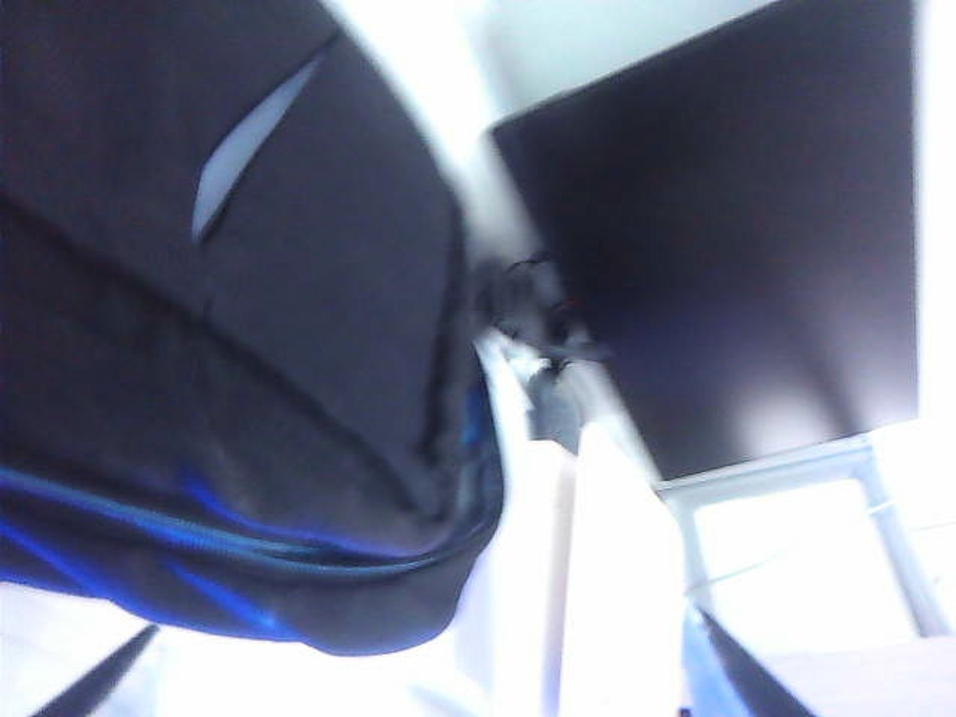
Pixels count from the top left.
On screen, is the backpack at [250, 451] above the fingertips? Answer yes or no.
yes

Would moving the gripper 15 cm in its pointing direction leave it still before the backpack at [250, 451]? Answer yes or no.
no

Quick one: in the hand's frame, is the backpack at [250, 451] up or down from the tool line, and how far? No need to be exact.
down 0.03 m

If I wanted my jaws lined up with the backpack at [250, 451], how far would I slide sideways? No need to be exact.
left 0.06 m

